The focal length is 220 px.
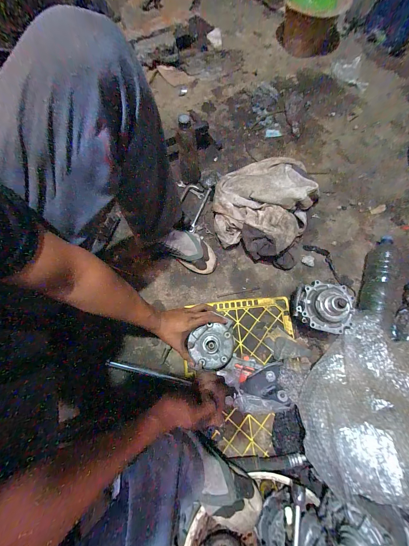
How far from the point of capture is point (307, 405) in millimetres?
550

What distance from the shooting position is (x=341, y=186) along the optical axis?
29.63 inches

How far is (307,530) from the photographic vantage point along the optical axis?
486mm

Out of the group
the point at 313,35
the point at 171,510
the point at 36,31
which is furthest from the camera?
the point at 313,35

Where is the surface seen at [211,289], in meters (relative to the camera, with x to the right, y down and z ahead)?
(0.023, 0.051, 0.690)

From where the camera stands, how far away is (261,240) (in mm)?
636

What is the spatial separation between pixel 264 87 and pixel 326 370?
104.6 cm

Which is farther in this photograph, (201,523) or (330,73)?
(330,73)

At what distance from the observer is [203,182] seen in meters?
0.774

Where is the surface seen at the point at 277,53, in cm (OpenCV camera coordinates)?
(31.1, -92.5, 88.0)

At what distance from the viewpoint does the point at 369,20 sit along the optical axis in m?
0.851

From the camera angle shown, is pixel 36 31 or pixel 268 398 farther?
pixel 268 398

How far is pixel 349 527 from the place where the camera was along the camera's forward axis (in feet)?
1.404

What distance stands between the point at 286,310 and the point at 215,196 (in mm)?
410

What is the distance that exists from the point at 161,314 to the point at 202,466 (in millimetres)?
335

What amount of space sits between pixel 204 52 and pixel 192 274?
95.8 cm

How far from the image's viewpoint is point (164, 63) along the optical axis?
0.892 m

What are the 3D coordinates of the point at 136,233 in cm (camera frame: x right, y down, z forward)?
(-17.2, -10.2, 55.8)

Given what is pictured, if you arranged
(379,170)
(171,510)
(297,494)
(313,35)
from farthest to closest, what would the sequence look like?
(313,35)
(379,170)
(297,494)
(171,510)

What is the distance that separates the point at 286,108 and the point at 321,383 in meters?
0.953

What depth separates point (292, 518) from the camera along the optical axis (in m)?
0.479

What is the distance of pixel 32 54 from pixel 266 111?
840mm
